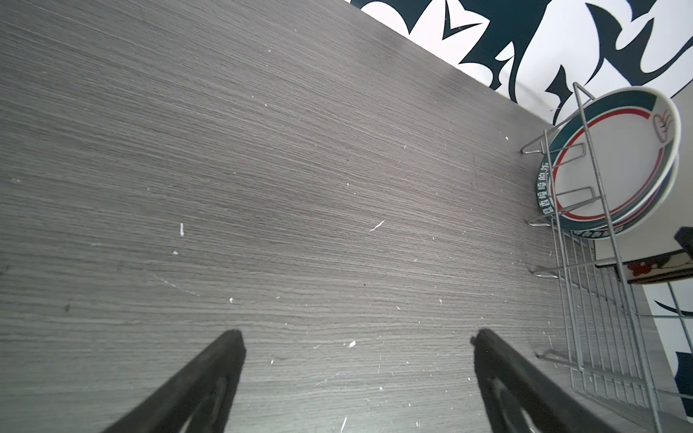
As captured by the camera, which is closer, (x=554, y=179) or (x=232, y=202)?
(x=232, y=202)

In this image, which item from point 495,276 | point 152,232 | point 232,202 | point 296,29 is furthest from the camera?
point 495,276

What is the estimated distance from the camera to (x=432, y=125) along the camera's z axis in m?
0.382

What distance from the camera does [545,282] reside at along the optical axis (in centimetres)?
38.6

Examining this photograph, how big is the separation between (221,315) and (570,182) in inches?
20.48

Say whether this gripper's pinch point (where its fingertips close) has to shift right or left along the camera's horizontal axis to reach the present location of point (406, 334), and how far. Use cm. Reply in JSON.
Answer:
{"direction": "right", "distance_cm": 5.6}

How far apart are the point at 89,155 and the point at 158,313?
12.4cm

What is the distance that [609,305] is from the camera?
0.441 metres

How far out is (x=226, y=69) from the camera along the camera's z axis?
25.7 cm

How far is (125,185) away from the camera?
188 mm

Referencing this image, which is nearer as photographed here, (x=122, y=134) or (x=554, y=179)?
(x=122, y=134)

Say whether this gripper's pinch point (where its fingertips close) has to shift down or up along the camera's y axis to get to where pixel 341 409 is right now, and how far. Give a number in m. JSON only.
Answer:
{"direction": "down", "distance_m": 0.114}

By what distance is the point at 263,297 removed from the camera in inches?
8.24

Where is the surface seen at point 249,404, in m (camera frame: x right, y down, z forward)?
(-0.081, 0.140, 0.184)

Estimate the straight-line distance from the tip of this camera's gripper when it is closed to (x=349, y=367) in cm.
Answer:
15.6

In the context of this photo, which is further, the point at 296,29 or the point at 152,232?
the point at 296,29

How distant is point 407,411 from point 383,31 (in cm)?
48.6

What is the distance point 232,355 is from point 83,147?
208mm

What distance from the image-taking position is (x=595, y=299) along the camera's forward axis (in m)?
0.432

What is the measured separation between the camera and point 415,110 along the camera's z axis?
1.231ft

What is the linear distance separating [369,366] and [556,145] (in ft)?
1.550

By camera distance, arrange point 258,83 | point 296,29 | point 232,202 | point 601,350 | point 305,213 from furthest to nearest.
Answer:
point 601,350, point 296,29, point 258,83, point 305,213, point 232,202

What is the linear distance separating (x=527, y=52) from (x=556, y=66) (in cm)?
8.0

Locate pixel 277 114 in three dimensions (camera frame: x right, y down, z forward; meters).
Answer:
(-0.087, -0.096, 0.268)

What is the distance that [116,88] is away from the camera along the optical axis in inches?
8.03

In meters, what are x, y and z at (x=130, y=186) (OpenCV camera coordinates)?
(-0.176, -0.015, 0.189)

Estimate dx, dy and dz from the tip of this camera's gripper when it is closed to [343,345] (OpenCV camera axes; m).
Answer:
(-0.010, 0.070, 0.133)
